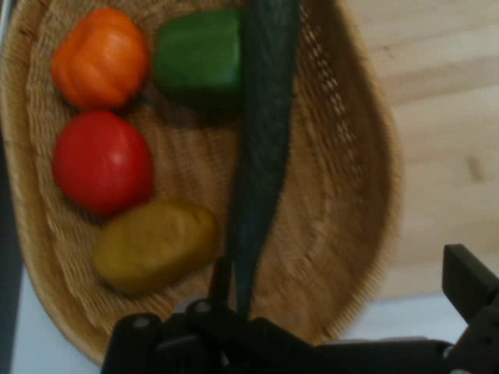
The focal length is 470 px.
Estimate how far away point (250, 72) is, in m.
0.319
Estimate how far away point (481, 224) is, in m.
0.343
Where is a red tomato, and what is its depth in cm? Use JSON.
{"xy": [101, 162], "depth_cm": 33.0}
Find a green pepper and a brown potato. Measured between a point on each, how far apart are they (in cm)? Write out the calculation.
Green pepper: at (199, 59), depth ≈ 33.5 cm
Brown potato: at (156, 246), depth ≈ 32.9 cm
Offset across the image ≈ 13.5 cm
Depth offset = 33.5 - 32.9 = 0.6 cm
Distance = √(offset across the image² + depth offset²) = √(13.5² + 0.6²) = 13.5 cm
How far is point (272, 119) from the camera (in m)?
0.316
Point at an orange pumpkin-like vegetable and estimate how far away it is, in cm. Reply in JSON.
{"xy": [100, 56], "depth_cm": 34.6}
